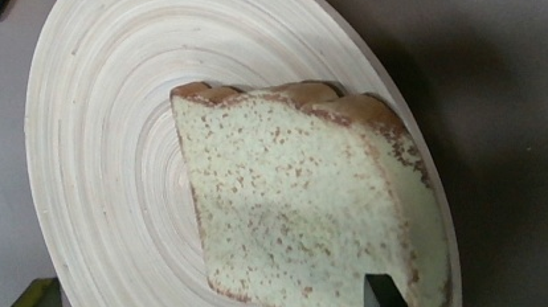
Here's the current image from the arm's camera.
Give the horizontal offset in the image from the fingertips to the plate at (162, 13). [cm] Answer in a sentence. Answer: To line the gripper up with the plate at (162, 13), it needs to move 3.3 centimetres to the left.
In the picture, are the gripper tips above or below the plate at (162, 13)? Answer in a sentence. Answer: In the picture, the gripper tips are below the plate at (162, 13).
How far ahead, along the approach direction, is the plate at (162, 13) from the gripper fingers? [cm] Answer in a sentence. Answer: The along-axis distance from the fingertips to the plate at (162, 13) works out to 12.1 centimetres.
